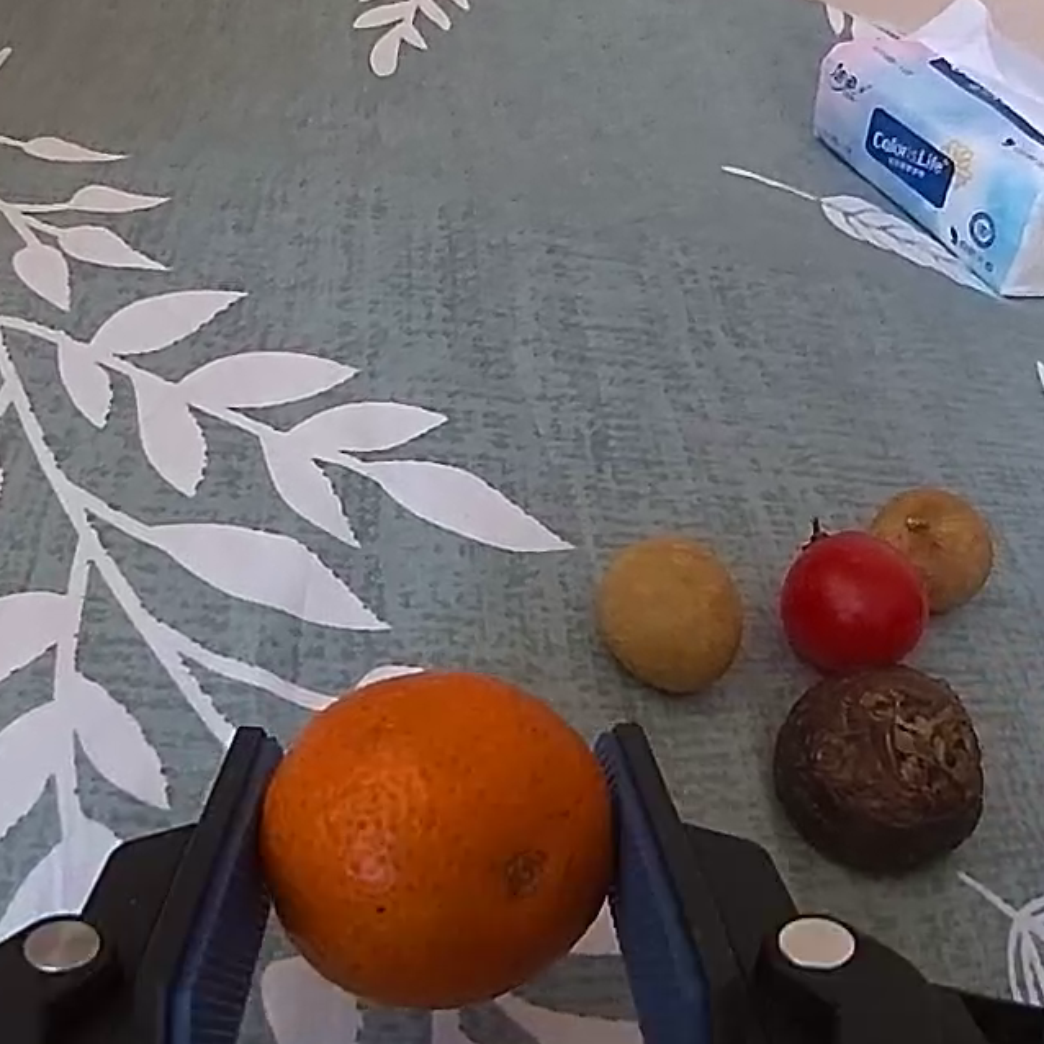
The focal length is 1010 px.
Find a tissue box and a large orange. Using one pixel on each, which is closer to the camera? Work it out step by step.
Tissue box: at (953, 157), depth ≈ 31.6 cm
Large orange: at (434, 845), depth ≈ 9.4 cm
Comparison: 9.4 < 31.6
Answer: large orange
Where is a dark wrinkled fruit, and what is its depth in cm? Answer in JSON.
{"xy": [879, 763], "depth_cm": 15.0}
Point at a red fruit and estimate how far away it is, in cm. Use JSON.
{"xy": [853, 607], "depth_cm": 17.4}
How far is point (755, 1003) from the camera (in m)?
0.07
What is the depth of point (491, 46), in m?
0.37
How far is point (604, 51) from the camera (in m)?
0.39
